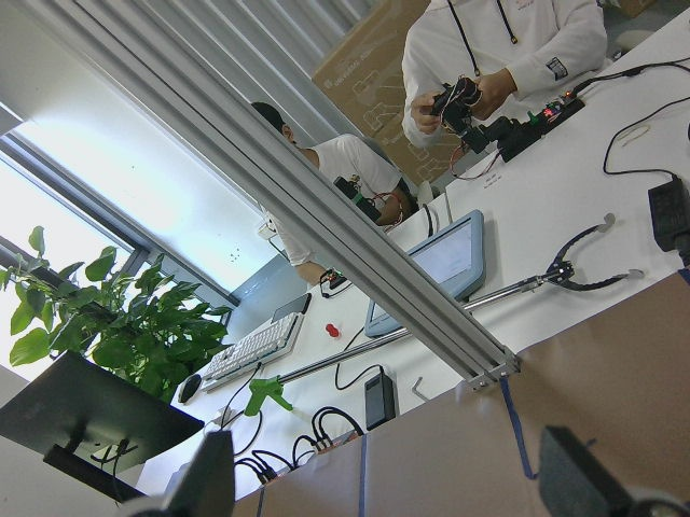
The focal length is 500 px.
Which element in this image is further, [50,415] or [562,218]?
[50,415]

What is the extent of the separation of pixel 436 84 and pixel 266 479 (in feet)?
3.795

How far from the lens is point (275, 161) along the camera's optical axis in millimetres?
479

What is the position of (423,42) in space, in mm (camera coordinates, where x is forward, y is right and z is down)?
(1446, 219, -624)

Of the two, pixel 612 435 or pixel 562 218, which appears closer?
pixel 612 435

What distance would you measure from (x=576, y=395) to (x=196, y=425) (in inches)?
30.63

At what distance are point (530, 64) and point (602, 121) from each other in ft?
1.324

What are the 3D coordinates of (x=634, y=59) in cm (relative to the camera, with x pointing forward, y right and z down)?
(102.3, 58.9, -40.8)

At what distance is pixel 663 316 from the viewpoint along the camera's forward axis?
0.532m

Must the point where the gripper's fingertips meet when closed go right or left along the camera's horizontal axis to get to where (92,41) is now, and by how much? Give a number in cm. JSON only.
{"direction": "left", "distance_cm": 22.7}

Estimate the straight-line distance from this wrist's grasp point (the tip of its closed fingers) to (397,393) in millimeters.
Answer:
746

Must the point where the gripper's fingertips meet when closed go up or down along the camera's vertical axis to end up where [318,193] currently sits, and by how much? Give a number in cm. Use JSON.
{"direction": "up", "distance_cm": 12.2}

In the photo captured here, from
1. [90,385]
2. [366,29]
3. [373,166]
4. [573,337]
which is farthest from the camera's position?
[366,29]

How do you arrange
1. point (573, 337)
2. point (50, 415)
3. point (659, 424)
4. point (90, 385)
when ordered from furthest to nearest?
point (50, 415), point (90, 385), point (573, 337), point (659, 424)

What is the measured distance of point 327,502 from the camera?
72.7 centimetres

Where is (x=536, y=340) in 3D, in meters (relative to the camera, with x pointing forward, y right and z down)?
(0.738, 0.278, 0.121)

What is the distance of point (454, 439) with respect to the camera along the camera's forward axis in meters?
0.629

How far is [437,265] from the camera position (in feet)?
3.281

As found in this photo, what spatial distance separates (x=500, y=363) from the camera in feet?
2.022

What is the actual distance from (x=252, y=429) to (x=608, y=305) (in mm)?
824

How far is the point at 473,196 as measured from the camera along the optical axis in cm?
113.5

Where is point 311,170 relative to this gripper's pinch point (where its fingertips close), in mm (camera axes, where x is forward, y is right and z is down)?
(332, -47, -144)

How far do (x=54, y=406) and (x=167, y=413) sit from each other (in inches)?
9.45

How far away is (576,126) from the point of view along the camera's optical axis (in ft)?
3.342

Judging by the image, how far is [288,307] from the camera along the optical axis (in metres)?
1.470

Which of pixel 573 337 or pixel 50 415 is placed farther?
pixel 50 415

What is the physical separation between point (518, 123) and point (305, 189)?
79.5cm
